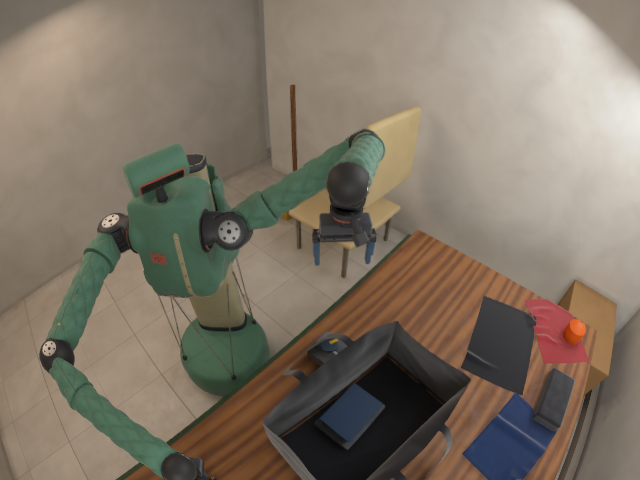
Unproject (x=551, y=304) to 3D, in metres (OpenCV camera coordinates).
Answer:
(1.102, 0.307, 1.286)

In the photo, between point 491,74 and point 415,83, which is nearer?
point 491,74

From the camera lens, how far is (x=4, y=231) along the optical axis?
1.780m

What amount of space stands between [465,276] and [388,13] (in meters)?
1.767

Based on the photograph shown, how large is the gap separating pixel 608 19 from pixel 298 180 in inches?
72.01

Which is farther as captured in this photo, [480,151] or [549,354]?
[480,151]

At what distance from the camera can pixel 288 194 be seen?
1076 millimetres

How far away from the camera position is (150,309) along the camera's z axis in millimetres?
2148

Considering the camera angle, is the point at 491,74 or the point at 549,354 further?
the point at 491,74

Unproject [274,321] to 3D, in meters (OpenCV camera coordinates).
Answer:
(-0.300, 0.538, 2.124)

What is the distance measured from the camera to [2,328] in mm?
1832

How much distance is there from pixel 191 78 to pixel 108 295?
1.985m

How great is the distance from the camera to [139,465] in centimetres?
81.1

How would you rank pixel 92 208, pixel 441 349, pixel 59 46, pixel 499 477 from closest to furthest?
pixel 499 477
pixel 441 349
pixel 59 46
pixel 92 208

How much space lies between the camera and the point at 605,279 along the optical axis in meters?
1.642

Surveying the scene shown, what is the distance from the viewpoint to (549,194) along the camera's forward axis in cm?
173.5

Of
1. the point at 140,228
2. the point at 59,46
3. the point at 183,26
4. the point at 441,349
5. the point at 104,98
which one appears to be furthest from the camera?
the point at 183,26

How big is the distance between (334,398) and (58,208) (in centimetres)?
259.7

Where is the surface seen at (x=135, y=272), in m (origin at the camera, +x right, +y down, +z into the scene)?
(-1.513, 0.267, 2.415)

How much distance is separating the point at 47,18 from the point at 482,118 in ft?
10.060

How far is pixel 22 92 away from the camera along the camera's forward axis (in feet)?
4.914

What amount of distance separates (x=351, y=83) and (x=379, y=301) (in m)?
1.806

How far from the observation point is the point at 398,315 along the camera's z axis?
128.0 centimetres
